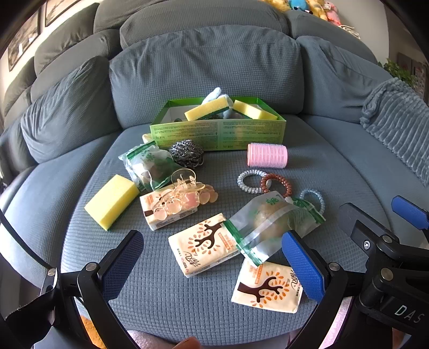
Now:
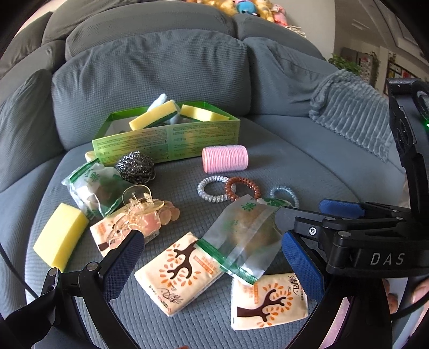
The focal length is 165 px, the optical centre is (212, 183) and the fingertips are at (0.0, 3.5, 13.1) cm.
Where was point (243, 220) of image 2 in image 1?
[265, 211]
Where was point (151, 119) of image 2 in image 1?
[205, 112]
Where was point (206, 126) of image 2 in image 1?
[254, 123]
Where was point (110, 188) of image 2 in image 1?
[162, 168]
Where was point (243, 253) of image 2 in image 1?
[257, 238]
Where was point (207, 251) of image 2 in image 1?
[230, 230]
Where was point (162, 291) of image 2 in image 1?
[186, 254]
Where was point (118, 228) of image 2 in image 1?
[164, 200]
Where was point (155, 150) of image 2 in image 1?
[206, 140]
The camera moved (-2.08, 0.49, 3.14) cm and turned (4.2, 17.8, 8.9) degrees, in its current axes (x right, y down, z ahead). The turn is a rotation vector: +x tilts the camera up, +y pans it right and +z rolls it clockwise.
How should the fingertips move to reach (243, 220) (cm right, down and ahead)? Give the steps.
In image 1: (265, 211)
Lens distortion: small
Corrected for the turn = (265, 211) rotated by (-4.2, -17.8, -8.9) degrees = (217, 217)
Parallax in x = 217 - 243 = -26 px
Pixels from centre = 217 - 212 = 5 px
Depth = (focal length · move right - pixels from centre · move ahead) / parallax = (165 · (-2.08) - 5 · 3.14) / (-26) = (-343.2 - 15.7) / (-26) = -358.9 / (-26) = 13.8 cm
Right of the camera ≈ 2.7 cm
Down from the camera ≈ 3.2 cm
From the fingertips = (right, down, depth) - fingertips = (2.7, 3.2, 13.8) - (0.0, 3.5, 13.1) = (2.7, -0.3, 0.7) cm
Would closing now pinch that exact spot? maybe
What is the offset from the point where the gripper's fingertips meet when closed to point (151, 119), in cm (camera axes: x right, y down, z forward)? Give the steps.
In image 1: (205, 112)
Lens distortion: too large to triangulate
Depth ≈ 26.6 cm
Right of the camera ≈ -10.9 cm
Down from the camera ≈ -11.4 cm
From the fingertips = (right, down, depth) - fingertips = (-10.9, -11.4, 26.6) - (0.0, 3.5, 13.1) = (-10.9, -14.9, 13.5) cm
Would closing now pinch that exact spot? no
